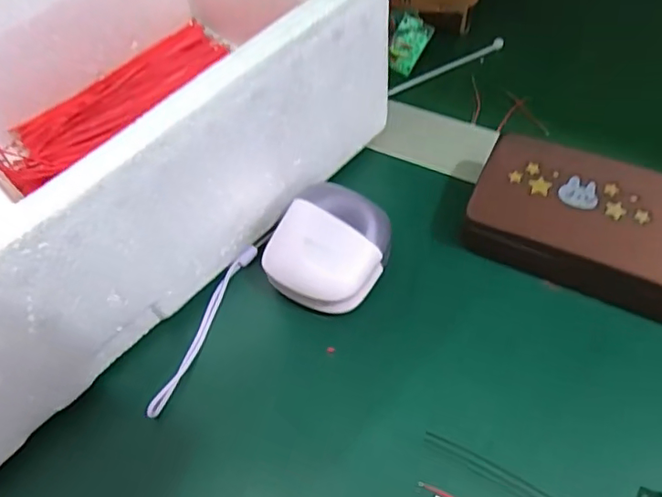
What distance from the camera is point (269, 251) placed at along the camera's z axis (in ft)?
0.894

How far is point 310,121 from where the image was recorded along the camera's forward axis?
0.270 meters

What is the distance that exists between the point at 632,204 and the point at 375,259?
0.397 feet

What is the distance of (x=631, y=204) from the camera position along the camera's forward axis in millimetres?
257

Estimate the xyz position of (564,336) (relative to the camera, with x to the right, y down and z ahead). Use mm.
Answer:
(110, 42, 263)

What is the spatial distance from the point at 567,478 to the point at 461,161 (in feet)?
0.573

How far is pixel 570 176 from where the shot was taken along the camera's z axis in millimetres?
268

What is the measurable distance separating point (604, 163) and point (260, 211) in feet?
0.561

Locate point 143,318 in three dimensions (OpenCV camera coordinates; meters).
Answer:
(-0.089, 0.033, 0.266)

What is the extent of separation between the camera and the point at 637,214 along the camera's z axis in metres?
0.255

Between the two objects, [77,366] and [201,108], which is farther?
[77,366]

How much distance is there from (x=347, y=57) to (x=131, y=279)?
0.463 feet

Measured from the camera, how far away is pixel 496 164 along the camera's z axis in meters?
0.279

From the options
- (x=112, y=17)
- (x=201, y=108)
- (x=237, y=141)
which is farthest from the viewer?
(x=112, y=17)

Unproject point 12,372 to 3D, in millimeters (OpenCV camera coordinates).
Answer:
(-125, 49, 219)

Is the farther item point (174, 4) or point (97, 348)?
point (174, 4)

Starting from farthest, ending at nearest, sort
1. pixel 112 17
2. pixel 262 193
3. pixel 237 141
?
pixel 112 17
pixel 262 193
pixel 237 141

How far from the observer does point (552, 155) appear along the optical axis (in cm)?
27.7

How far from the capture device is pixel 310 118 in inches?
10.59

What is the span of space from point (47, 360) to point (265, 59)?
0.153 metres

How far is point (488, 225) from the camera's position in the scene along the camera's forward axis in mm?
268

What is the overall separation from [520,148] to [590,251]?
6.3 centimetres
